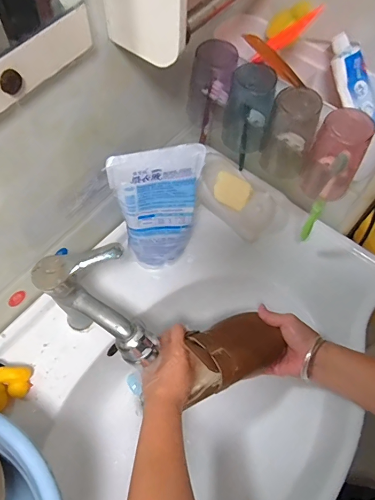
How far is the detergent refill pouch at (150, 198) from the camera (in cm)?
57.4
